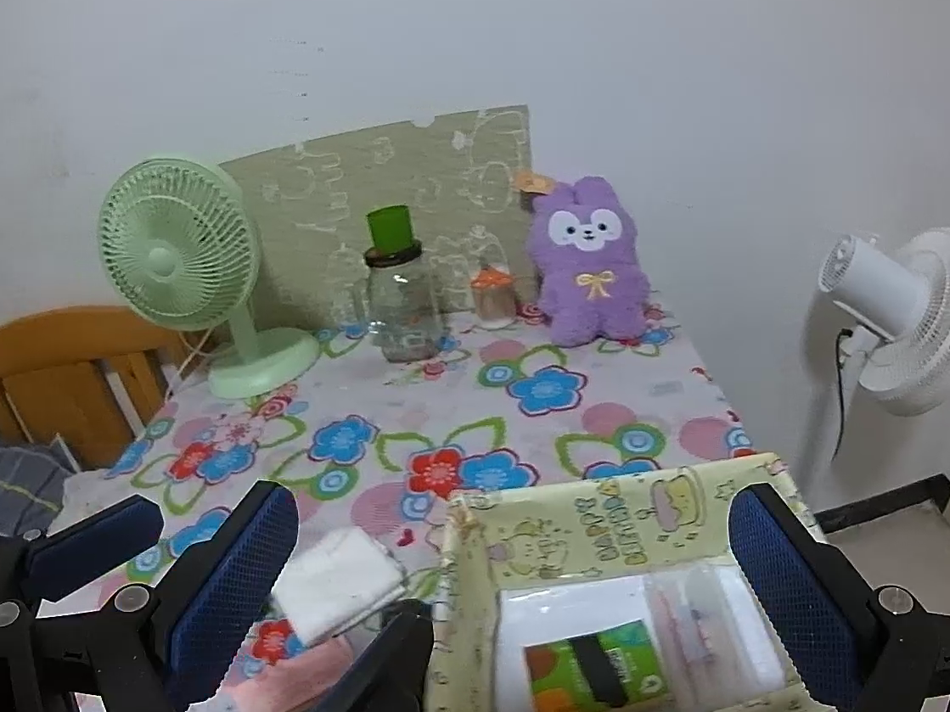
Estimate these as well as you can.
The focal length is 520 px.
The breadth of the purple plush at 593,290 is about 12.2 cm.
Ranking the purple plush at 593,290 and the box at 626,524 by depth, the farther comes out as the purple plush.
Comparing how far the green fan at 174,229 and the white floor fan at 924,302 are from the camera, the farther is the white floor fan.
